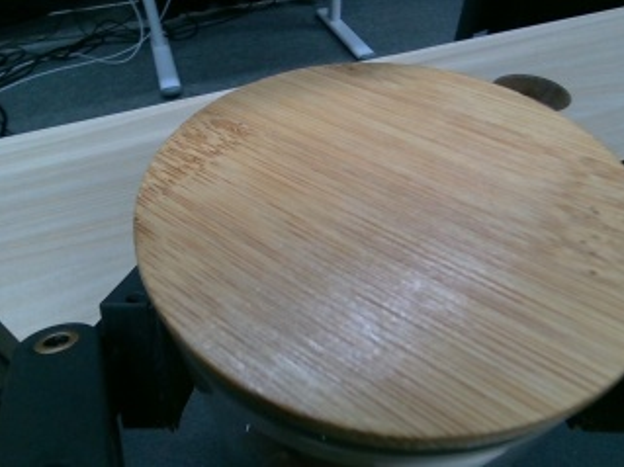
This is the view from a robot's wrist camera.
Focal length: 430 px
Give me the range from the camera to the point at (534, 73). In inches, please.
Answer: 11.7 inches
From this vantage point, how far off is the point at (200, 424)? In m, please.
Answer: 0.115 metres
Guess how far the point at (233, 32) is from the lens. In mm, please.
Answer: 1834 millimetres
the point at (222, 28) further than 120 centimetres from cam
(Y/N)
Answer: Y
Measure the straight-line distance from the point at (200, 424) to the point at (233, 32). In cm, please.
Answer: 197.6 centimetres
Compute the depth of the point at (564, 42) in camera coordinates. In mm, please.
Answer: 330 millimetres
